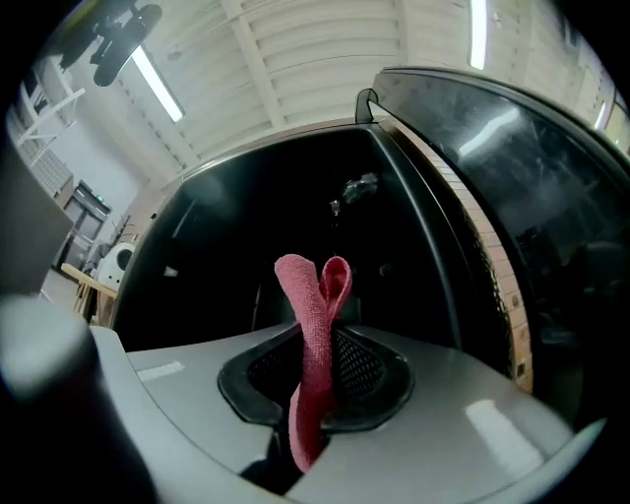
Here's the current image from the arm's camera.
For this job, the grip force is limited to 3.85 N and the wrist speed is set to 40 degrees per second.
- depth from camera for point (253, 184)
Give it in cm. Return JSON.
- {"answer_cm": 21.3}
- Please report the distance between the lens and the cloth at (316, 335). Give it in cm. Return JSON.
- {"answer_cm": 9.0}
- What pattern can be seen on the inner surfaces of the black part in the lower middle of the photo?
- The inner surfaces have a fine, grid-like pattern.
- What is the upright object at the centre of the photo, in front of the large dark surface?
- It is a folded or rolled piece of pinkish-red cloth.
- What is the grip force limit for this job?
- 3.85 N
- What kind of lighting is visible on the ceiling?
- Long, bright strip lights
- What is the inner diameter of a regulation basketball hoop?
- A regulation basketball hoop has an inner diameter of about 18 inches, or roughly 46 centimetres.
